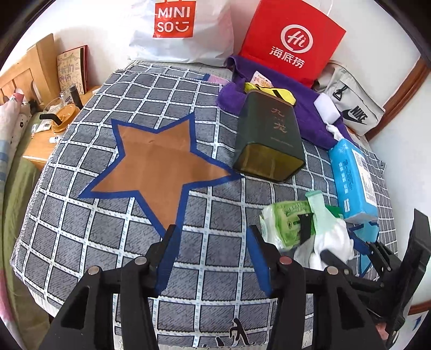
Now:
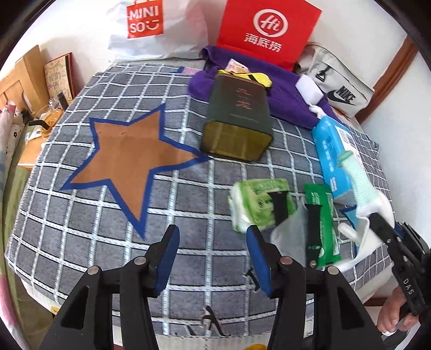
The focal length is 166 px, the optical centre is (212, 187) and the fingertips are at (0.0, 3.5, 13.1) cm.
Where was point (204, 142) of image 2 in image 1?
[238, 160]
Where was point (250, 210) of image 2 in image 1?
[281, 231]
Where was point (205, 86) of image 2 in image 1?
[235, 99]
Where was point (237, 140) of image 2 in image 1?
[266, 159]
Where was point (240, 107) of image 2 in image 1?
[277, 129]
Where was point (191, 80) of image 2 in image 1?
[221, 91]
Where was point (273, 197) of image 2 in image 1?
[301, 219]
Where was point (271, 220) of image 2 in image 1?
[297, 240]
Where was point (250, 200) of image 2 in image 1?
[281, 221]
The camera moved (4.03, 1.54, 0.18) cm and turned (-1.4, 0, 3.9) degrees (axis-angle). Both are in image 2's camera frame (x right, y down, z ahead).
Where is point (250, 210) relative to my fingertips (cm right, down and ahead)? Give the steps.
Match in image 1: (281, 231)
Lens distortion: too large to triangulate
Estimated depth ~ 16.8 cm
Right of the camera ~ 3.9 cm
Down from the camera ~ 2.5 cm
From the fingertips = (right, down, depth) - fingertips = (3.9, 2.5, 16.8) - (0.0, 3.5, 13.1) = (3.9, -1.0, 3.7) cm
If I closed now, would that point be between the fingertips? no
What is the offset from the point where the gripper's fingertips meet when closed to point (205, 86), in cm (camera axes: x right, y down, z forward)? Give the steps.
Match in image 1: (235, 99)
Lens distortion: too large to triangulate
Estimated depth ~ 23.5 cm
Right of the camera ~ -1.3 cm
Down from the camera ~ -16.6 cm
From the fingertips = (right, down, depth) - fingertips = (-1.3, -16.6, 23.5) - (0.0, 3.5, 13.1) = (-1.3, -20.1, 10.4) cm
If I closed now, would that point be between the fingertips? no
